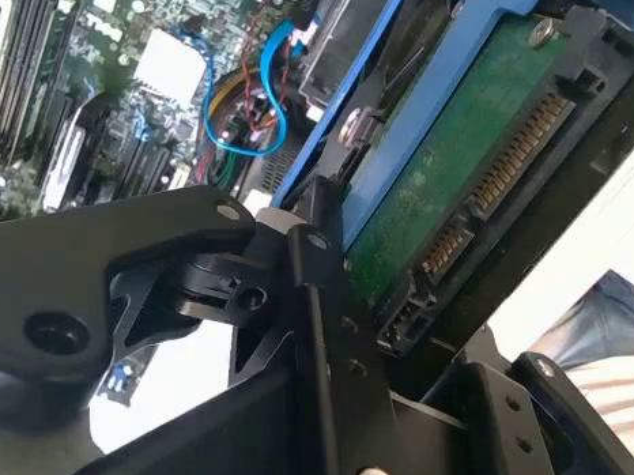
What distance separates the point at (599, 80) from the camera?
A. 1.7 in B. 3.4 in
B
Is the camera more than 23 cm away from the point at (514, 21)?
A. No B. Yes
A
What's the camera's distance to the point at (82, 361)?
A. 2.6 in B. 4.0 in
A
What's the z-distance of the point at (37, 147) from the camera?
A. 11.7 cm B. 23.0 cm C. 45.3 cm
C
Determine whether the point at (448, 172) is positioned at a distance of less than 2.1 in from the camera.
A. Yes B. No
B
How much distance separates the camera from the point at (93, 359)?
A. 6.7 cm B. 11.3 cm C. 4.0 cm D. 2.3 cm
A
